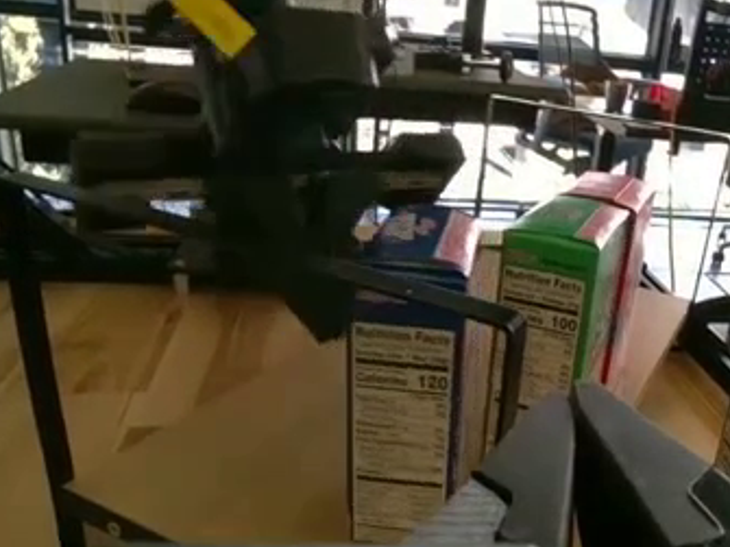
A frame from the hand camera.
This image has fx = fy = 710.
> Which one is more in the foreground, the surface at (541, 51) or the surface at (310, 129)?
[A] the surface at (541, 51)
[B] the surface at (310, 129)
[B]
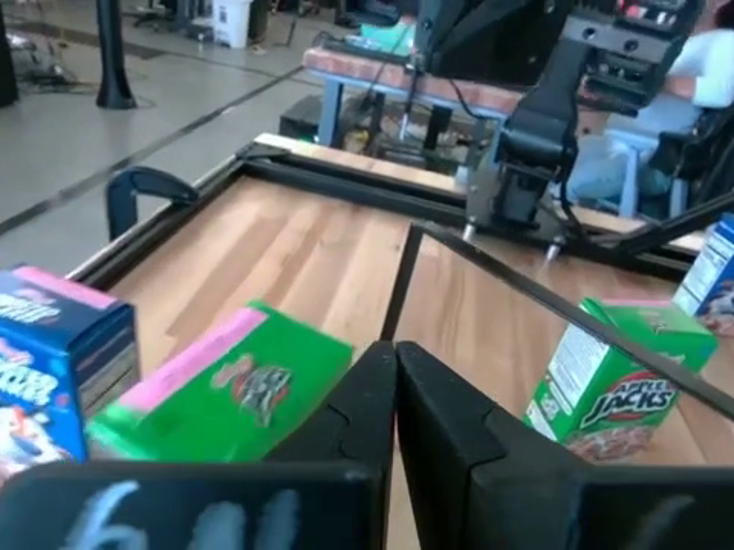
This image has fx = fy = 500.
> Which one is more in the foreground, the surface at (707, 335) or the surface at (152, 147)?
[A] the surface at (152, 147)
[B] the surface at (707, 335)
[B]
